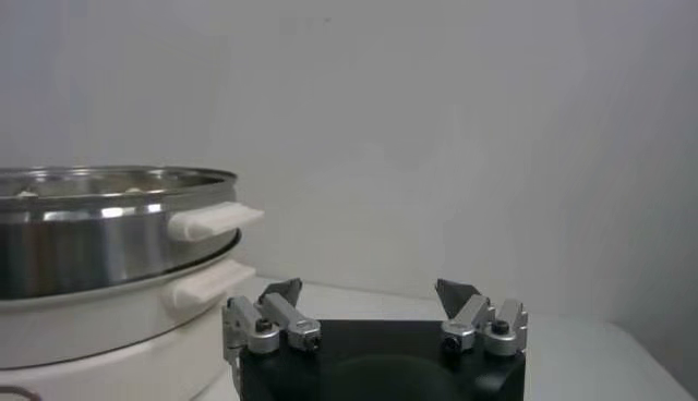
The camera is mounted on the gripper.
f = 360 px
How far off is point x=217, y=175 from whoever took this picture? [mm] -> 464
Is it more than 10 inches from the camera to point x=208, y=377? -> yes
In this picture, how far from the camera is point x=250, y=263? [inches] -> 27.7
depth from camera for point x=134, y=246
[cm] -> 28.8
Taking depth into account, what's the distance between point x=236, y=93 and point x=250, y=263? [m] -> 0.325
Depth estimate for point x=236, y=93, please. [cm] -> 66.0
